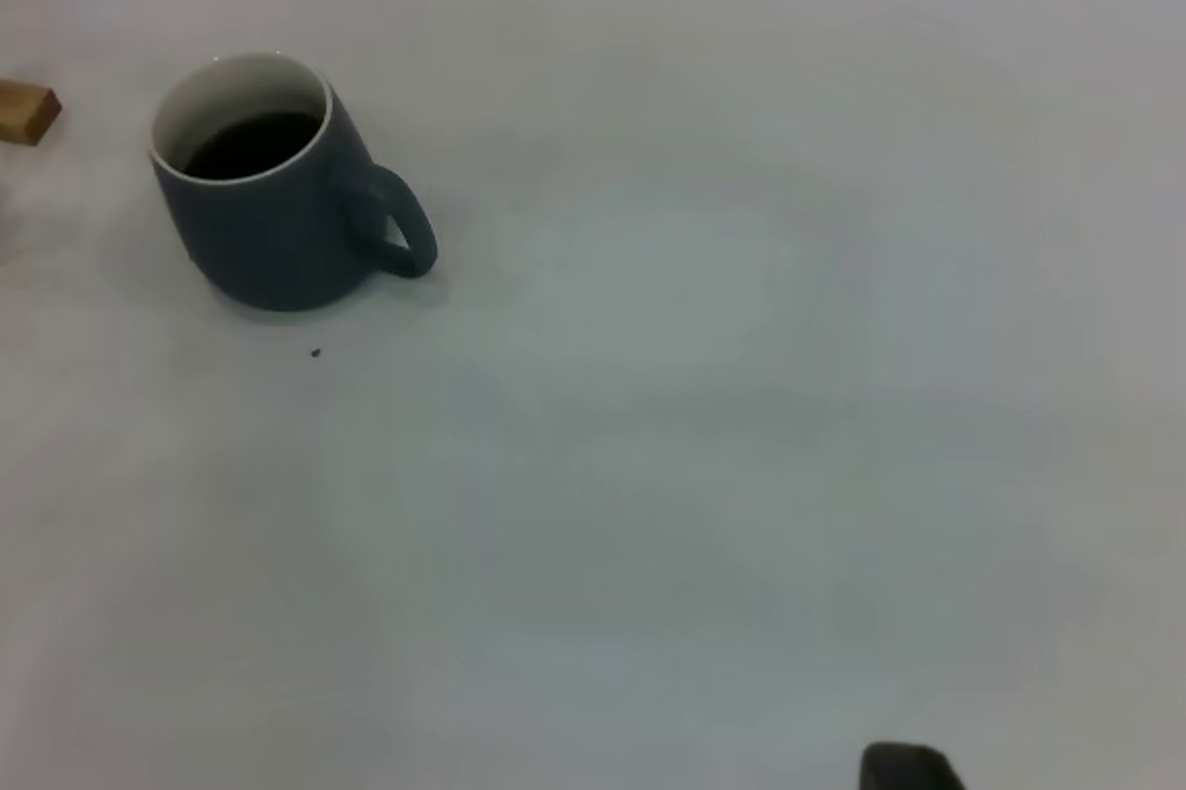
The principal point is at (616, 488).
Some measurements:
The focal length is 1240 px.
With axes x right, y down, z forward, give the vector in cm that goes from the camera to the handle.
(-9.2, -11.6, 48.4)
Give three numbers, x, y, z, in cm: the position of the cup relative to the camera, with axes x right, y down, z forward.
(-12.4, -10.8, 46.4)
